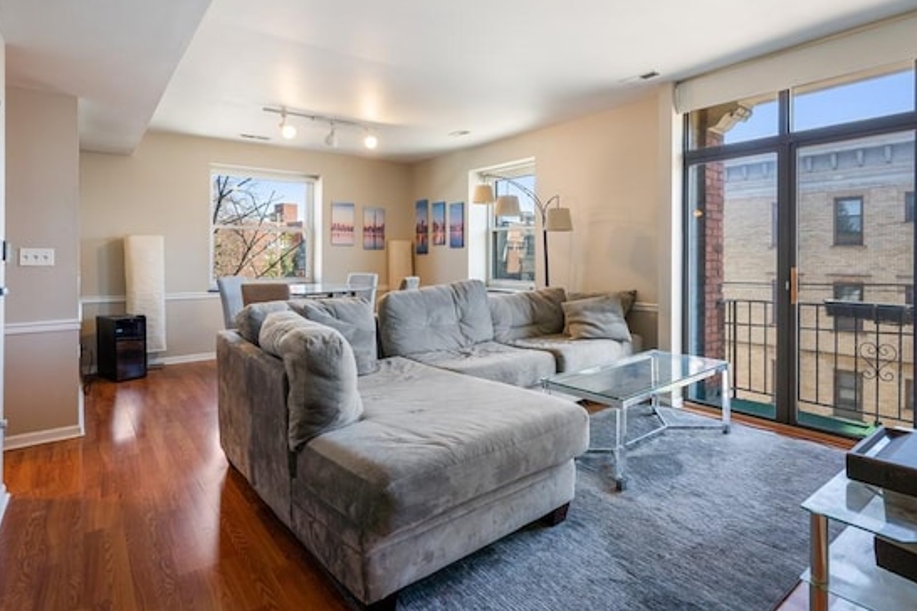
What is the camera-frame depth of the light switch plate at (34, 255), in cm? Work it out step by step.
Opposite edges: (18, 256), (55, 256)
Actual span across the view ≈ 22.9 cm
Span in pixels = 55 - 18 = 37 px
Focal length ≈ 510 px
Depth = focal length · actual span / span in pixels = 510 · 22.9 / 37 = 315.6 cm
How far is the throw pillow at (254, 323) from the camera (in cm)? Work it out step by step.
Opposite edges: (286, 301), (250, 343)
Actual span across the view ≈ 27.9 cm
Span in pixels = √((286 - 250)² + (343 - 301)²) = 55 px
Depth = focal length · actual span / span in pixels = 510 · 27.9 / 55 = 258.7 cm
